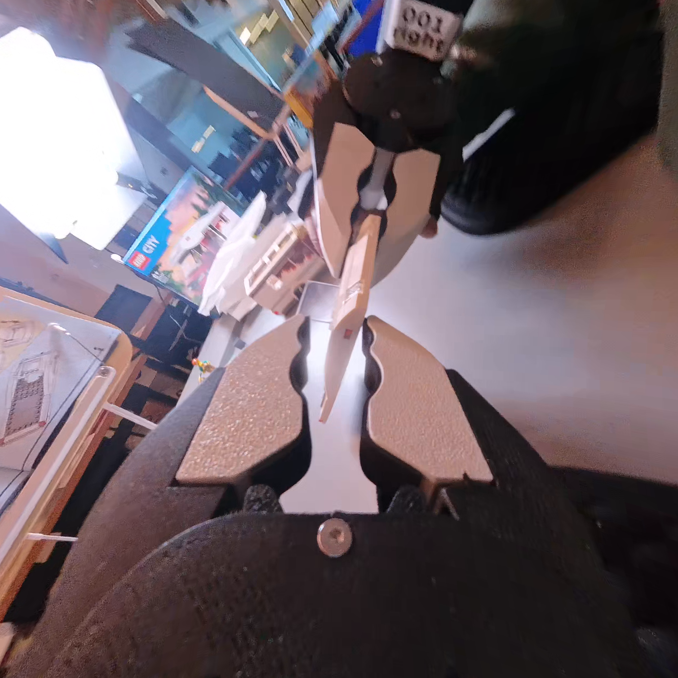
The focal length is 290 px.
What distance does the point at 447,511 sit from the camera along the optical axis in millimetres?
60

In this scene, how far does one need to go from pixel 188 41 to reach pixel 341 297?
1335 millimetres

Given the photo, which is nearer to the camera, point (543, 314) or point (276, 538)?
point (276, 538)

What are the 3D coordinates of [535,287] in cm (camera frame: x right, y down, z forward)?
(13.6, -3.6, 20.2)

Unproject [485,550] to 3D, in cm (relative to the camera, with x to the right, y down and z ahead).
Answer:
(2.4, 3.5, 4.9)

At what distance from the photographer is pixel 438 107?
6.99 inches

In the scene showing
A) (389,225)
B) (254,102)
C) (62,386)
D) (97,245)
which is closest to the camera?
(389,225)

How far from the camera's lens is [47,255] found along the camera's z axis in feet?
11.417

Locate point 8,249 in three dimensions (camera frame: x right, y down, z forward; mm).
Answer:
(-3720, -1005, 3256)

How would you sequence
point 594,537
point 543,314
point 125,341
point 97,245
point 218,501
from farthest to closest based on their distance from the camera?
point 97,245, point 125,341, point 543,314, point 594,537, point 218,501

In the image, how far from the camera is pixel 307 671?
0.037m

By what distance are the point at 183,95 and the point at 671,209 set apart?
20.990ft

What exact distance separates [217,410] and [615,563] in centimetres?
15.2

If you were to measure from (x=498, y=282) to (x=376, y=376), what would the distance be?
17.9 cm

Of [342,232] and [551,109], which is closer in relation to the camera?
[342,232]

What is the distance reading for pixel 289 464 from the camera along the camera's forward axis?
7.1cm

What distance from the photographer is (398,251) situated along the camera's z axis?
165mm

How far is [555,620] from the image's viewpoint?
0.136 ft

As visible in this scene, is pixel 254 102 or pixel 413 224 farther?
pixel 254 102

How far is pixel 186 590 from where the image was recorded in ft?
0.143

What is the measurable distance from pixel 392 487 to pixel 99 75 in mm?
739

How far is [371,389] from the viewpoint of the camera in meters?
0.107

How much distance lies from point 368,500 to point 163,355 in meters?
1.691
